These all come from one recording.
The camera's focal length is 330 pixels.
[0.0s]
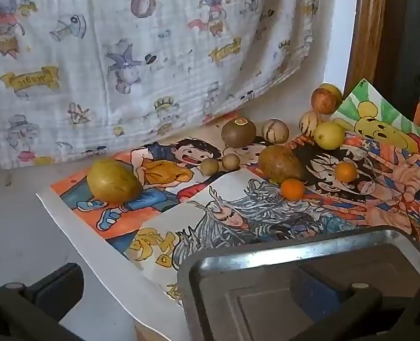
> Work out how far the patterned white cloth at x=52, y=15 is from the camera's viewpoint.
about 316 mm
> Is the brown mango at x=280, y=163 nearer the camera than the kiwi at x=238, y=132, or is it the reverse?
the brown mango
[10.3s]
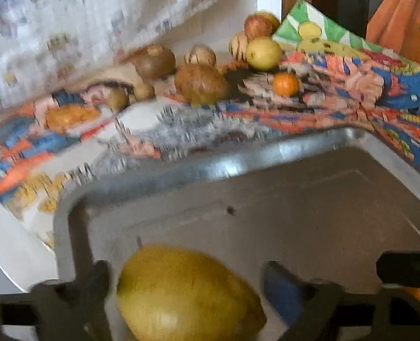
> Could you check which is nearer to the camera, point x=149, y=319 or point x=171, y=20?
point x=149, y=319
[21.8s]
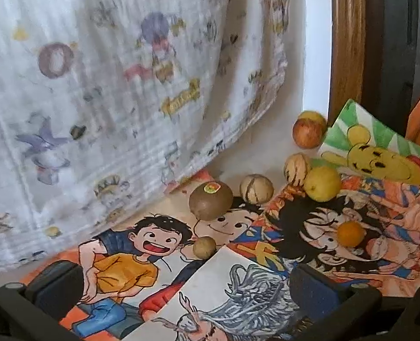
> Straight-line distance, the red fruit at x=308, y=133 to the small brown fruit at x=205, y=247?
about 374 mm
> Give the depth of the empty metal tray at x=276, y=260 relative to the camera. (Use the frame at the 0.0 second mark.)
about 328 mm
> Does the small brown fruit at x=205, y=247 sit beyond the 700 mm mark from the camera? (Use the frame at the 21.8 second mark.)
no
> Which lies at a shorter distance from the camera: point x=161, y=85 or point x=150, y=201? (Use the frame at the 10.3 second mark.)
point x=150, y=201
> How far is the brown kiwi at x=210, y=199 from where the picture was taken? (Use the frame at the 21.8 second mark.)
about 429 mm
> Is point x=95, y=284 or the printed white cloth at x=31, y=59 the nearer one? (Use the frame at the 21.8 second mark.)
the printed white cloth at x=31, y=59
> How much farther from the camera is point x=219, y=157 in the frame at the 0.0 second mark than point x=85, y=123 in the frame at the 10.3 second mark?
171 mm
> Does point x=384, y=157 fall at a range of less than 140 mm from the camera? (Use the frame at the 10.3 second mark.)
no
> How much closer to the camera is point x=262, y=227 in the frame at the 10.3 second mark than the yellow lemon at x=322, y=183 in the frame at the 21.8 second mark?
239 mm
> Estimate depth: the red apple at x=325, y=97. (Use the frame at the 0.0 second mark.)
about 741 mm
